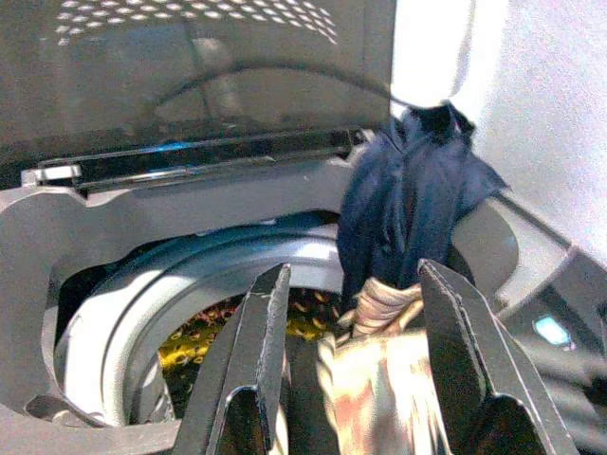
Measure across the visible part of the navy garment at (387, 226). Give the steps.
Real size ≈ 24.4 cm
Endpoints: (343, 282), (469, 124)
Size in the image = sqrt((469 - 343)^2 + (282 - 124)^2) = 202 px
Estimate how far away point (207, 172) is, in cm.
41.7
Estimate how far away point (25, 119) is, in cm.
33.9
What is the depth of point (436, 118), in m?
0.43
